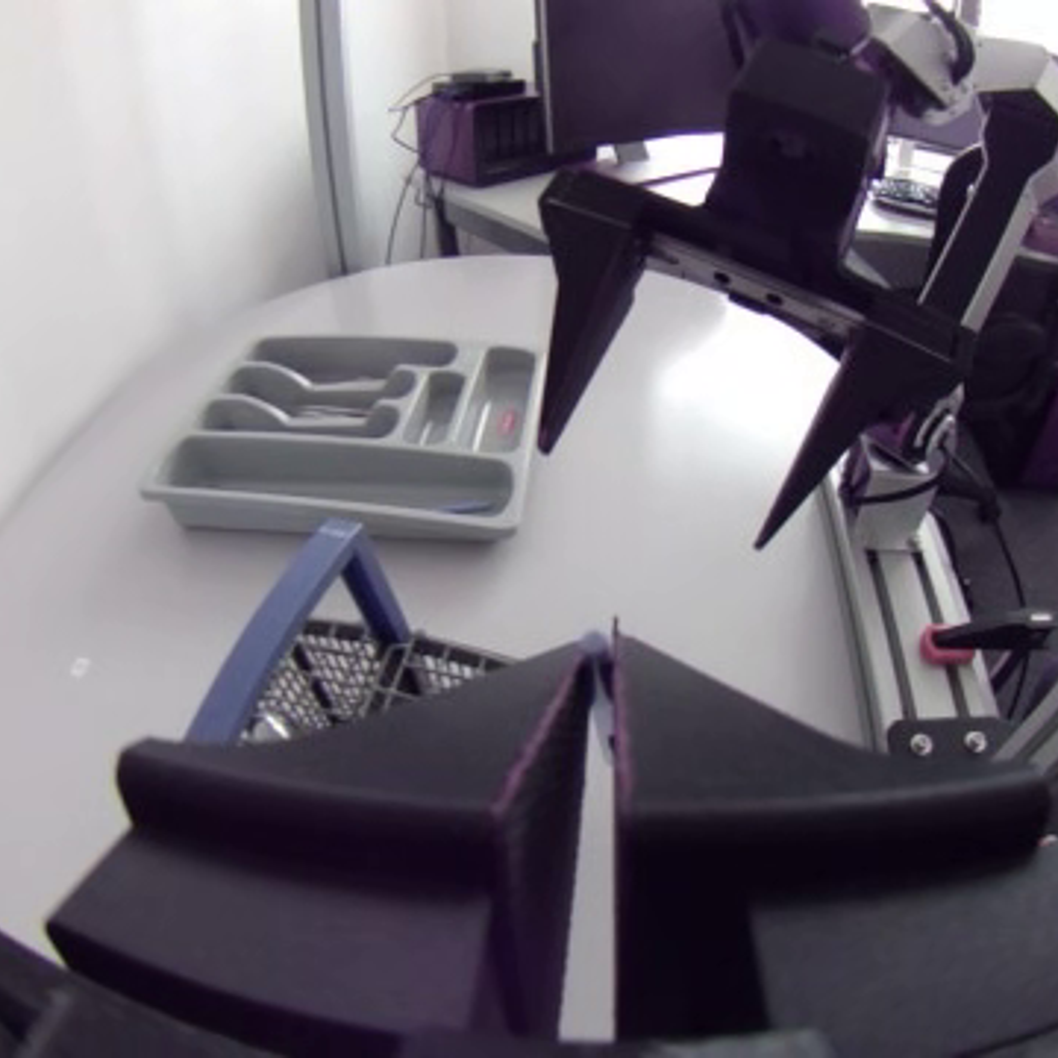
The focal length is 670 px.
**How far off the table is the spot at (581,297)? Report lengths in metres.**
approximately 0.305 m

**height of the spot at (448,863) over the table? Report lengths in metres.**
approximately 0.352 m

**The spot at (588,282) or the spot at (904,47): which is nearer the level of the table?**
the spot at (588,282)

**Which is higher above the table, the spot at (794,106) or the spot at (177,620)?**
the spot at (794,106)

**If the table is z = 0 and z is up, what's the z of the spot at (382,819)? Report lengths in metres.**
approximately 0.355 m

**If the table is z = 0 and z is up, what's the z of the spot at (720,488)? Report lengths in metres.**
approximately 0.000 m

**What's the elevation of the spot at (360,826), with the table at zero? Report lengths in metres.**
approximately 0.354 m

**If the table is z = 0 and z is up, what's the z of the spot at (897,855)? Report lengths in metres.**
approximately 0.352 m

